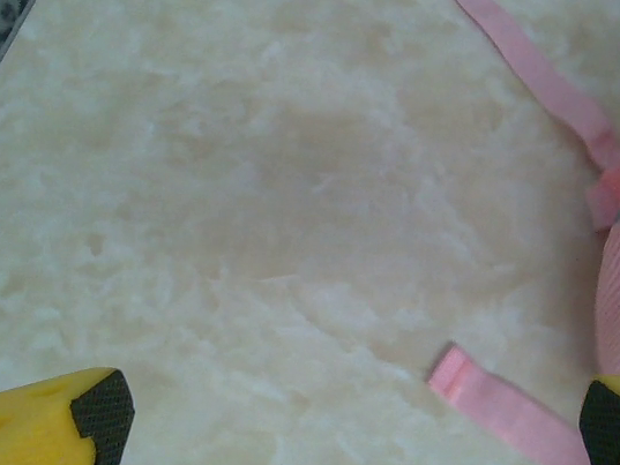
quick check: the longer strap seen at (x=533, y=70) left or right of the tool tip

Right

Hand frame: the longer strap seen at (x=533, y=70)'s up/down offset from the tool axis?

34 mm up

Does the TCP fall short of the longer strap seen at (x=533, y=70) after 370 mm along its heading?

Nope

